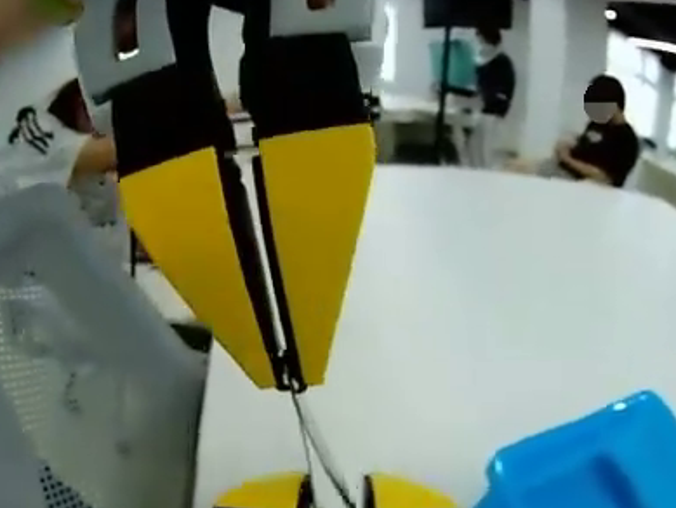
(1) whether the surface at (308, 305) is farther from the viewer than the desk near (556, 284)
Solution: no
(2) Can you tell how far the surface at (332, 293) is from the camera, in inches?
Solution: 2.4
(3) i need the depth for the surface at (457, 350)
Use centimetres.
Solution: 24.6
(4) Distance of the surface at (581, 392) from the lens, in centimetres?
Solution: 20.4
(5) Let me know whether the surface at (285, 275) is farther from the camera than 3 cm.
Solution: yes
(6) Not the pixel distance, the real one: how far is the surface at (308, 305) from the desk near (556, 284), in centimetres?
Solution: 35.5
